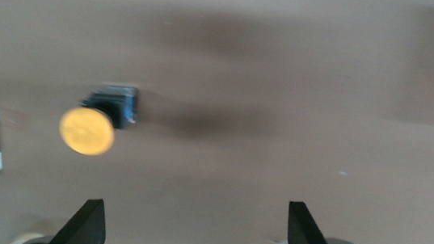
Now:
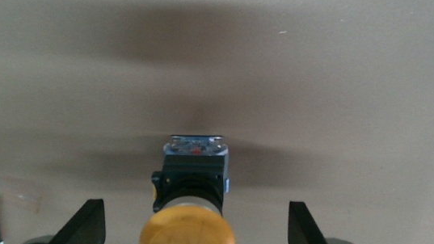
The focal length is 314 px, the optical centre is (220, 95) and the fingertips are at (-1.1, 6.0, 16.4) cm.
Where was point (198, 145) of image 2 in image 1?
[116, 90]
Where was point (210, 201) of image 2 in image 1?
[105, 113]
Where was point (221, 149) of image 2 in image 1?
[129, 93]
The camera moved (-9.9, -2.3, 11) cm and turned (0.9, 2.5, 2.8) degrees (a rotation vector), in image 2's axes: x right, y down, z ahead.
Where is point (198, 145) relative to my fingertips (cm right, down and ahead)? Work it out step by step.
Same point in image 1: (116, 90)
Lens distortion: small
Corrected for the turn = (116, 90) rotated by (-0.9, -2.5, -2.8) degrees = (101, 100)
Shift in x = 101 - 198 = -97 px
Pixels from centre = 101 - 220 = -119 px
Depth = (focal length * move right - pixels from centre * move ahead) / shift = (314 * (-9.9) - (-119) * 11) / (-97) = (-3108.6 - (-1309)) / (-97) = -1799.6 / (-97) = 18.6 cm
Right of the camera = (x - centre x) * depth / focal length = (198 - 220) * 18.6 / 314 = -1.3 cm
Down from the camera = (y - centre y) * depth / focal length = (145 - 95) * 18.6 / 314 = 3.0 cm
Offset = (right, down, depth) - fingertips = (-1.3, 3.0, 18.6) - (-1.1, 6.0, 16.4) = (-0.2, -3.0, 2.2) cm
Would the fingertips close on that exact spot? no
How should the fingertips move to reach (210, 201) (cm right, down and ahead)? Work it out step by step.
Same point in image 1: (105, 113)
Lens distortion: small
Corrected for the turn = (105, 113) rotated by (-0.9, -2.5, -2.8) degrees = (90, 124)
Shift in x = 90 - 210 = -120 px
Pixels from centre = 90 - 220 = -130 px
Depth = (focal length * move right - pixels from centre * move ahead) / shift = (314 * (-9.9) - (-130) * 11) / (-120) = (-3108.6 - (-1430)) / (-120) = -1678.6 / (-120) = 14.0 cm
Right of the camera = (x - centre x) * depth / focal length = (210 - 220) * 14.0 / 314 = -0.4 cm
Down from the camera = (y - centre y) * depth / focal length = (201 - 95) * 14.0 / 314 = 4.7 cm
Offset = (right, down, depth) - fingertips = (-0.4, 4.7, 14.0) - (-1.1, 6.0, 16.4) = (0.7, -1.3, -2.4) cm
Would the fingertips close on that exact spot? maybe
